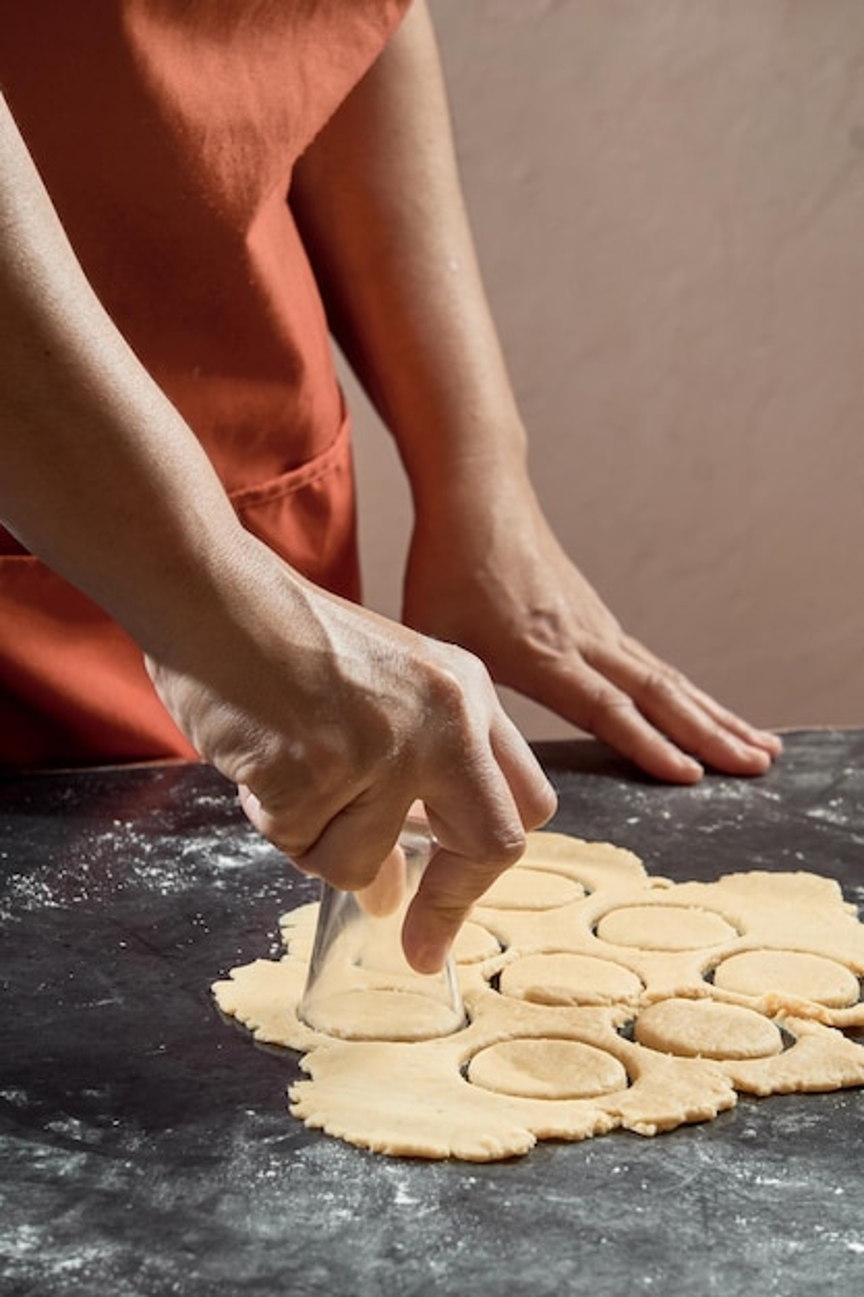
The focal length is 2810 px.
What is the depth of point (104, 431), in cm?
111.1
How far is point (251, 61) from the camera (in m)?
1.585
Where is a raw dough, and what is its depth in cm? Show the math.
Pixel: (548, 1070)
Edges: (469, 1065), (626, 1074)
Span in pixels = √((626 - 469)² + (1074 - 1065)²) = 157 px
Actual span ≈ 6.5 cm
Depth = focal length · actual span / span in pixels = 2810 · 6.5 / 157 = 116.3 cm
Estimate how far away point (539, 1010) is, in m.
1.230
